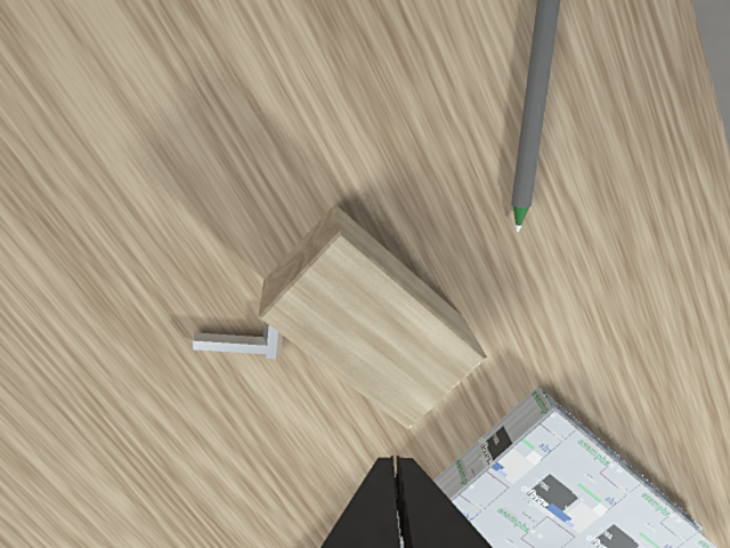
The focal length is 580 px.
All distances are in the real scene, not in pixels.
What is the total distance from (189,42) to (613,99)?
169 mm

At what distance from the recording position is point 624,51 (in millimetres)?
234

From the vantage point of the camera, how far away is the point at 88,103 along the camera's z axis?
221 mm

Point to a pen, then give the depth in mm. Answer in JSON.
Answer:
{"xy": [534, 106], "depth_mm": 231}

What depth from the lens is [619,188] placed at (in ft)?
0.84

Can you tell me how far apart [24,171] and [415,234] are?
159 millimetres

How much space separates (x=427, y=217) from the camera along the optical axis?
25.2 centimetres

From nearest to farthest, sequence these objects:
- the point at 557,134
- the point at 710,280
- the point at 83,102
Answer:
the point at 83,102, the point at 557,134, the point at 710,280

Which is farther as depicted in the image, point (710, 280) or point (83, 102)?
point (710, 280)

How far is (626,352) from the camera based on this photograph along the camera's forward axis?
0.948 feet

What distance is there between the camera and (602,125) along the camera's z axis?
24.4 centimetres

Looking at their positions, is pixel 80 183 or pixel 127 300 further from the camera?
pixel 127 300

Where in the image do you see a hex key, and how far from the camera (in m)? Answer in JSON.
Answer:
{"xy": [242, 343], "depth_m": 0.258}

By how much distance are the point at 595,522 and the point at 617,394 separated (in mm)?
68

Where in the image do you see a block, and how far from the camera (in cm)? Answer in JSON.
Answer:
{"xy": [368, 319], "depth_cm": 22.5}

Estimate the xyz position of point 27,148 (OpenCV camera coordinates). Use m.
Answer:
(-0.129, -0.048, 0.225)

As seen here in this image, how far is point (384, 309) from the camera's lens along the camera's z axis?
0.737ft

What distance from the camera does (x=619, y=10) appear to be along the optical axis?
22.8 cm

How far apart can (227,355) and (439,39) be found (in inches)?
6.39

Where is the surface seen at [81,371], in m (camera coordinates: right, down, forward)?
(-0.127, 0.044, 0.262)
